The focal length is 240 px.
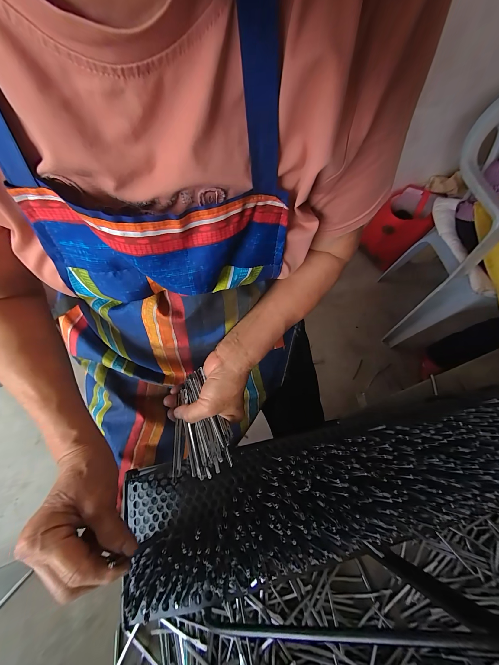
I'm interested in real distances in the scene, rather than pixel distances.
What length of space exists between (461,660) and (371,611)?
0.377 feet

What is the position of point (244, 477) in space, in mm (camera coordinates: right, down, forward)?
(-6, 186, 309)

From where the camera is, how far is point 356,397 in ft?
3.216

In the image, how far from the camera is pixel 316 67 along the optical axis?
131 mm

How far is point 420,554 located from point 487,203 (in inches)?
31.71

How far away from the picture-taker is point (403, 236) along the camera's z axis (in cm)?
114.2

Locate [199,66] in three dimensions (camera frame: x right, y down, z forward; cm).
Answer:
(-2.6, -13.6, 12.3)

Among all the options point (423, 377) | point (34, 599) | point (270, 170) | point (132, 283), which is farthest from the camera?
point (423, 377)

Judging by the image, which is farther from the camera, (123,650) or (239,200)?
(123,650)

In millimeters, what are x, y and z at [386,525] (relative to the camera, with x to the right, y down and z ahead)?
(153, 216, 269)

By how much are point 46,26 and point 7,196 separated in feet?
0.355

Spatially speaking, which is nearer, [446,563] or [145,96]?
[145,96]

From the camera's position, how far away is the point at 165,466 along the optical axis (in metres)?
0.354

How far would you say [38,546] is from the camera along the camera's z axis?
18.4 centimetres

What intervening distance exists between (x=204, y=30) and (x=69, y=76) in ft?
0.228

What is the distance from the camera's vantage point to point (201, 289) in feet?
0.678

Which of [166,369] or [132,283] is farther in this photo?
[166,369]

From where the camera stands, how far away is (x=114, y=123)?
134mm

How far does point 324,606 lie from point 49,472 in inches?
36.40

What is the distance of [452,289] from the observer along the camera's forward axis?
73.7 centimetres

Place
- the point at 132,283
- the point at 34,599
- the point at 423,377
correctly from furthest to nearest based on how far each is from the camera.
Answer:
the point at 423,377
the point at 34,599
the point at 132,283

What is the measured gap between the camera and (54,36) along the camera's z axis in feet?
0.347

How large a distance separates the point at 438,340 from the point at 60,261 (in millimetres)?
1181
